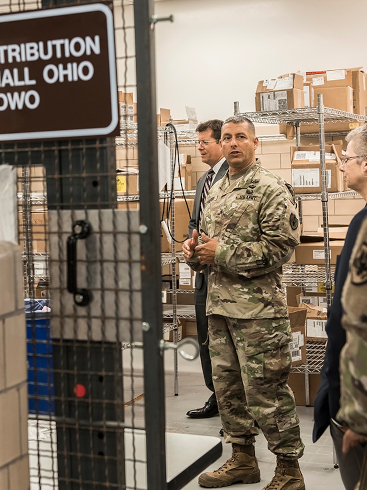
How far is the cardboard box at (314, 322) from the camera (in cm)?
449.2
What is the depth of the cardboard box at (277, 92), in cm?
487.9
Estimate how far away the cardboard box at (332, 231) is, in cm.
527.3
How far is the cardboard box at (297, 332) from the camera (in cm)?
424.6
